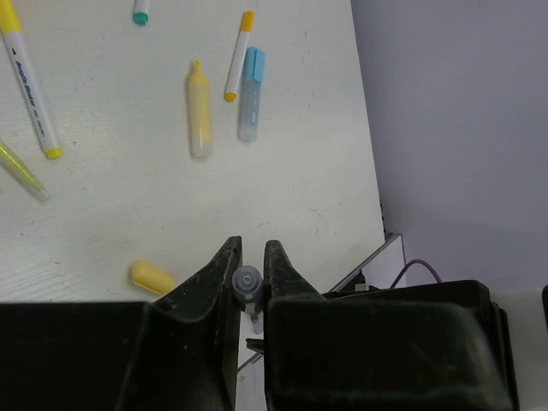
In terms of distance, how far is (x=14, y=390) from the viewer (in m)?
0.029

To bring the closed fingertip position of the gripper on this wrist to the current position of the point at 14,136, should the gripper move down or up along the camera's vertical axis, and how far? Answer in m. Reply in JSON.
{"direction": "up", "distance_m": 0.071}

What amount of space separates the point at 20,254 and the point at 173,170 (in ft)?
0.492

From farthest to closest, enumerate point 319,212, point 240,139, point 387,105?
point 387,105 > point 319,212 > point 240,139

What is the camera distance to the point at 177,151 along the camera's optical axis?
35.1 cm

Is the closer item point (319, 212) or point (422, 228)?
point (319, 212)

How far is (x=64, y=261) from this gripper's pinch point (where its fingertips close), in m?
0.204

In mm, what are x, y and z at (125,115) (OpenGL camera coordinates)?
(-132, 87, -310)

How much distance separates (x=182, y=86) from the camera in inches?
13.94

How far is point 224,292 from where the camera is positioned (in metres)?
0.090

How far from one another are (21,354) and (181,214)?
33.0 centimetres

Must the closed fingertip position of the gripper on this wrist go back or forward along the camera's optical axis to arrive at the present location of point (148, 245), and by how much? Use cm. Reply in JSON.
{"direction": "forward", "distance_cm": 17.7}

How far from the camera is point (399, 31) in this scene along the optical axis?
24.81 inches

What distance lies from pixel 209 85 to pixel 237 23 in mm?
99

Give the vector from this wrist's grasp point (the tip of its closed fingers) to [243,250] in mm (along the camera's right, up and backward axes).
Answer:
(-24, -35, -269)

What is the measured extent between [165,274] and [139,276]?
0.028 m

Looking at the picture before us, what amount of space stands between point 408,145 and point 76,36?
601 mm

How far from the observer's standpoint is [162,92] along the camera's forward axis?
0.337m

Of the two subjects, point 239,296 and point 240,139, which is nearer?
point 239,296

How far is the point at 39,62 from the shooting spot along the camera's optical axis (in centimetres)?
26.0

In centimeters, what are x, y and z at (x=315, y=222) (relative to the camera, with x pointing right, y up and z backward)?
(7.6, -2.1, -53.1)

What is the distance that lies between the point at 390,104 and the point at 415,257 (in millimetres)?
335

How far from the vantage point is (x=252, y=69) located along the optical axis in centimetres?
41.1

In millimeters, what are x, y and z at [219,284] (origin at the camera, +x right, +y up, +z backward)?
(-13, -21, -91)

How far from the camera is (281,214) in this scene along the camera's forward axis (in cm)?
47.0

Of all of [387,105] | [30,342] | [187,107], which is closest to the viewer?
[30,342]

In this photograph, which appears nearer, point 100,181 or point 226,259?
point 226,259
